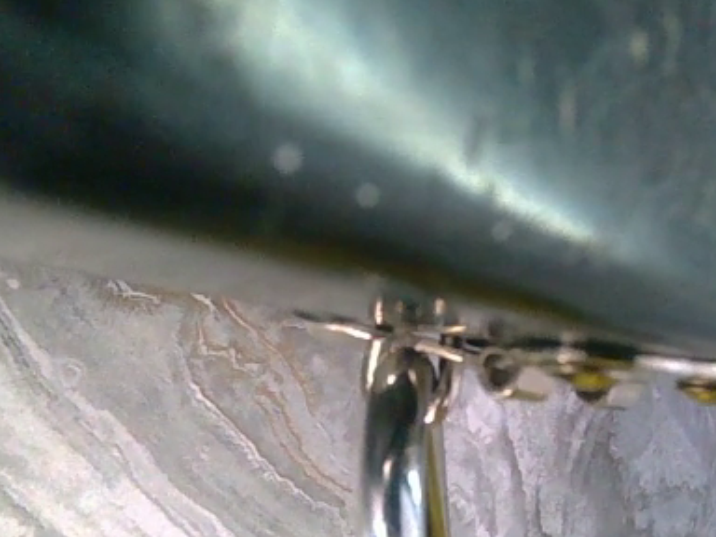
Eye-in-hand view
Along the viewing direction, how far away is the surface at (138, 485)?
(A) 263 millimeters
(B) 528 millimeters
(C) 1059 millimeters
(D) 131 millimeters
D
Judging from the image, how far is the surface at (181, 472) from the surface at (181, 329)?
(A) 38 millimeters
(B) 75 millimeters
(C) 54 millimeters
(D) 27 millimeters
D
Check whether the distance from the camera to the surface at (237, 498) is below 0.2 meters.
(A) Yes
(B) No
A
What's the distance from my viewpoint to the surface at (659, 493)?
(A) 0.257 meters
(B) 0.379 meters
B
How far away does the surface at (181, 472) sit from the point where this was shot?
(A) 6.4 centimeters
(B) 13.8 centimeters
B
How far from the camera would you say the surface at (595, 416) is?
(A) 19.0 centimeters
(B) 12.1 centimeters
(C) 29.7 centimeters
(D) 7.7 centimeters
C
